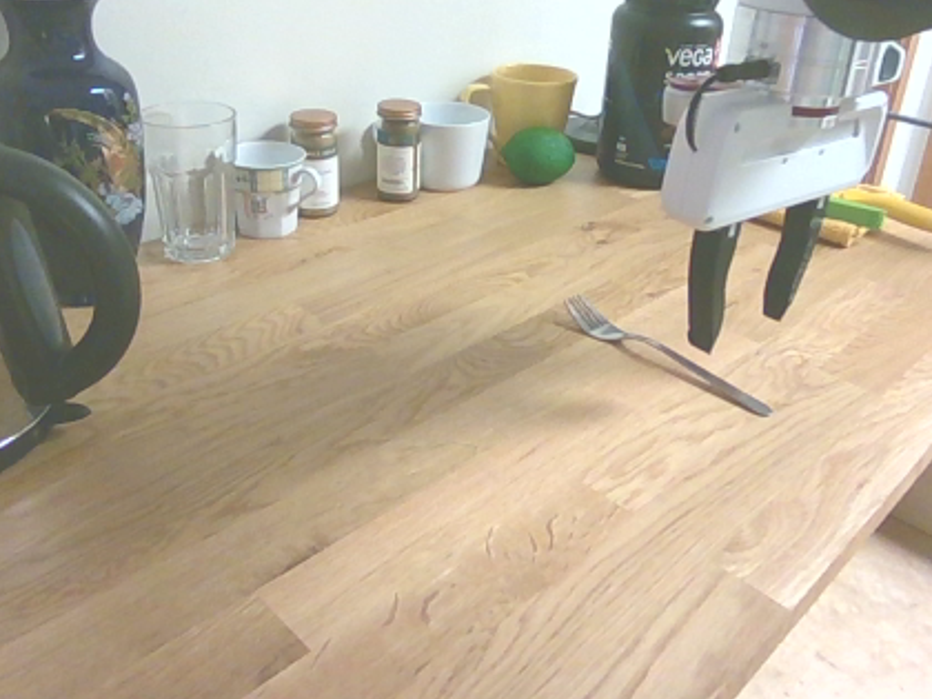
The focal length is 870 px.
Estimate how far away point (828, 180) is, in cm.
59.5
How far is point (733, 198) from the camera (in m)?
0.53
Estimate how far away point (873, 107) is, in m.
0.59
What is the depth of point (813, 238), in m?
0.63
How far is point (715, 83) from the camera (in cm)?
50.5
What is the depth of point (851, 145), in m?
0.60
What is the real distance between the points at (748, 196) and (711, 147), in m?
0.06
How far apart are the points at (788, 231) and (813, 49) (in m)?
0.16
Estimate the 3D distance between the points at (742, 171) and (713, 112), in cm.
4.6
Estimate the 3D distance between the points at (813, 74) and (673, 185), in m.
0.10
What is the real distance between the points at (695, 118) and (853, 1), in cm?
11.9
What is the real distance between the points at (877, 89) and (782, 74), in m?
0.10
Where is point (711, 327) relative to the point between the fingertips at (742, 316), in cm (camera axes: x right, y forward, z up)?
-3.3, -3.6, -0.5
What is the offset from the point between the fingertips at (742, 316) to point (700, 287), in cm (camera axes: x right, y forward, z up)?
-4.2, -4.1, 2.2
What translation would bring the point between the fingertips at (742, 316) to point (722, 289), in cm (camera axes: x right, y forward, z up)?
-3.0, -5.2, 2.1
